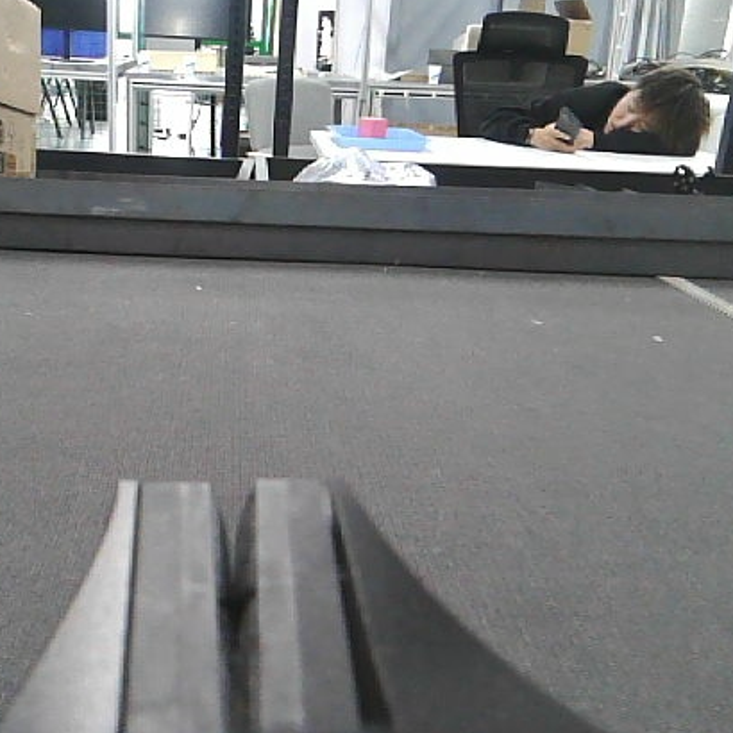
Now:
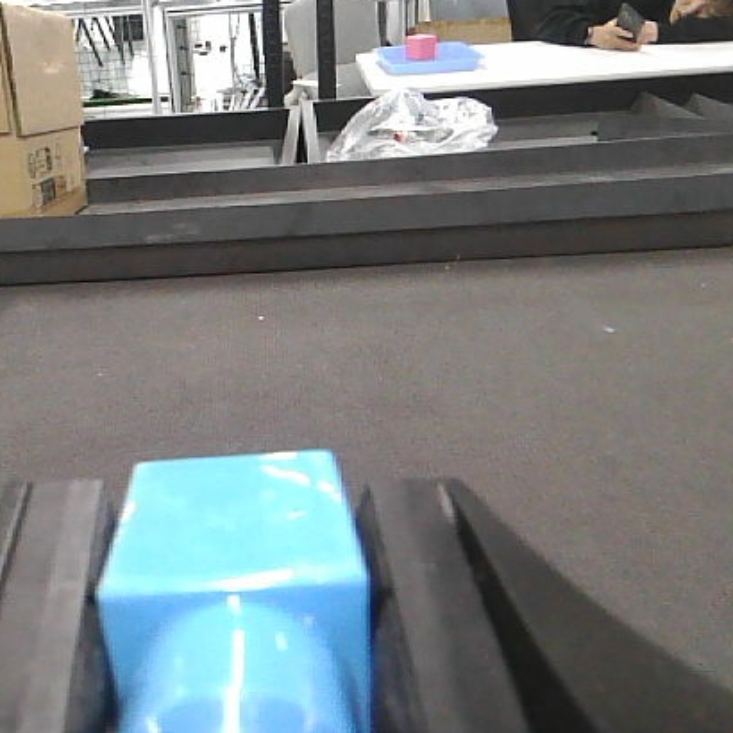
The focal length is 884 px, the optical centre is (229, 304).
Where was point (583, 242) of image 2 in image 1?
[516, 258]
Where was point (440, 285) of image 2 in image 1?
[377, 279]
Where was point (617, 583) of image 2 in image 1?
[534, 497]
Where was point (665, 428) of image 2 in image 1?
[587, 392]
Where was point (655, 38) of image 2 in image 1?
[590, 145]
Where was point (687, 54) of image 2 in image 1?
[618, 160]
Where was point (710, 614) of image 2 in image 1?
[625, 524]
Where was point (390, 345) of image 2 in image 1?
[325, 316]
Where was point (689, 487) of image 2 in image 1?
[608, 434]
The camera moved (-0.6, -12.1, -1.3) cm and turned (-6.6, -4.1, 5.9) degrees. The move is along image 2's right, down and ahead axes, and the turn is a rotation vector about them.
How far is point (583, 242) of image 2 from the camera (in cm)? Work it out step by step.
Match in image 1: (516, 258)
Lens distortion: small
With the camera's turn undone = (516, 258) rotated by (6.6, 4.1, -5.9) degrees = (581, 118)
Disparity in y = 118 − 242 = -124 px
Pixels from centre = 118 − 304 = -186 px
Depth = (focal length × move down − pixels from centre × move ahead) / disparity = (884 × (-12.1) − (-186) × (-1.3)) / (-124) = (-10696.4 − 241.8) / (-124) = -10938.2 / (-124) = 88.2 cm
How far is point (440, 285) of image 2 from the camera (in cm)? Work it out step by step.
Match in image 1: (377, 279)
Lens distortion: small
With the camera's turn undone = (377, 279) rotated by (6.6, 4.1, -5.9) degrees = (436, 156)
Disparity in y = 156 − 285 = -129 px
Pixels from centre = 156 − 304 = -148 px
Depth = (focal length × move down − pixels from centre × move ahead) / disparity = (884 × (-12.1) − (-148) × (-1.3)) / (-129) = (-10696.4 − 192.4) / (-129) = -10888.8 / (-129) = 84.4 cm
